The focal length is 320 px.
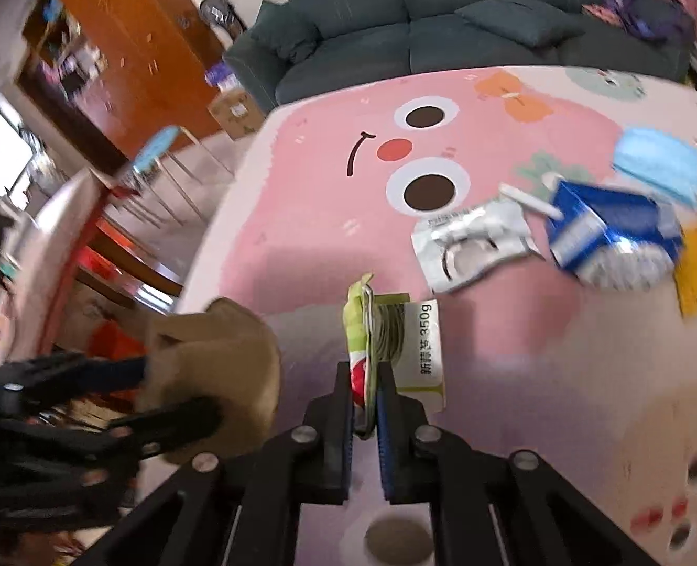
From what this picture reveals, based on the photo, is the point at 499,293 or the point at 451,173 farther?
the point at 451,173

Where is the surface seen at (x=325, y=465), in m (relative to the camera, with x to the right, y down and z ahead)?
(-0.006, 0.045, 0.070)

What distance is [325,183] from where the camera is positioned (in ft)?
0.949

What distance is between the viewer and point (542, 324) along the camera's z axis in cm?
16.2

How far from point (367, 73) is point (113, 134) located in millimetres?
2425

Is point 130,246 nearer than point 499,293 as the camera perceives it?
No

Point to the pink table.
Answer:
(309,220)

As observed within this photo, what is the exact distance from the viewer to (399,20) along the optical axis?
120.3cm

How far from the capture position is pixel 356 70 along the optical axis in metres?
1.016

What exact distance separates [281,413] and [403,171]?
21.3 cm

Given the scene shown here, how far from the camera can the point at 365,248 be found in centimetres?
23.6

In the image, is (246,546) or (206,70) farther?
(206,70)

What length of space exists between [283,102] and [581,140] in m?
1.268

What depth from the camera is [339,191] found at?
0.906 feet

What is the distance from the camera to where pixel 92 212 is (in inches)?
28.00

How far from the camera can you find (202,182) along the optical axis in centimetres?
176.7

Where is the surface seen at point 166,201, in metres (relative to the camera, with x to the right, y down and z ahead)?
(-1.231, -0.551, 1.862)

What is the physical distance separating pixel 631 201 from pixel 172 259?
69.14 inches

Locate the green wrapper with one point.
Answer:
[388,341]
